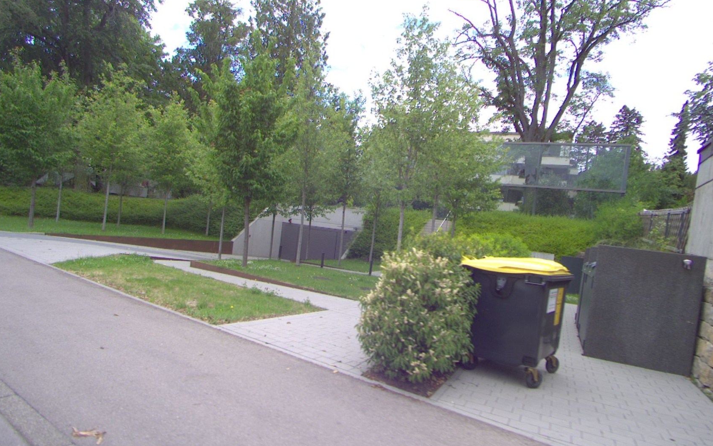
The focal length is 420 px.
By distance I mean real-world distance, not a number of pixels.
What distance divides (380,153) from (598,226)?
10981 mm

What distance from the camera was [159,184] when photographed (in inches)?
1017

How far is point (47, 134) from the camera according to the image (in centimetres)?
1723

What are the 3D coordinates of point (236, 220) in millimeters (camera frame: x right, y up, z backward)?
(-7339, 155, -25876)

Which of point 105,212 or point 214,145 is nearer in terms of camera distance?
point 214,145

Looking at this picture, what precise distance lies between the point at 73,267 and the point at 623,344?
10657 mm

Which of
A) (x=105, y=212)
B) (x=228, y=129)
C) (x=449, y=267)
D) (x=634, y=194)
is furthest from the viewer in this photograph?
(x=105, y=212)

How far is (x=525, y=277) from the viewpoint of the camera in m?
4.41

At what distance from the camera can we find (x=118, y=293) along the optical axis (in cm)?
710

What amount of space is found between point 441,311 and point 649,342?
386 cm

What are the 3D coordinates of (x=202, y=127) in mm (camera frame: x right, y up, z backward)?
(-4288, 2545, -11857)

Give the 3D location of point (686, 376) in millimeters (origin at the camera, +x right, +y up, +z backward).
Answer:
(4481, -2010, -5508)

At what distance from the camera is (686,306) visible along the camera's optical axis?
5.69 m

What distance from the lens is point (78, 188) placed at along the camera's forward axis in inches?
1221

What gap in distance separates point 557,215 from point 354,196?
10786 mm

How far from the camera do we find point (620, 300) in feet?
19.8

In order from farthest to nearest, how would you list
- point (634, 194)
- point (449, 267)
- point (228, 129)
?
point (634, 194) > point (228, 129) > point (449, 267)

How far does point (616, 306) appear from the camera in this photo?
19.9 feet

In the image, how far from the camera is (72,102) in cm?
1733

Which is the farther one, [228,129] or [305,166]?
[305,166]

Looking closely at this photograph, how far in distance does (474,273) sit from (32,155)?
17.6 metres

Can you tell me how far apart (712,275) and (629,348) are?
7.41ft

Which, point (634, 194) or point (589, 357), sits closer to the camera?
point (589, 357)
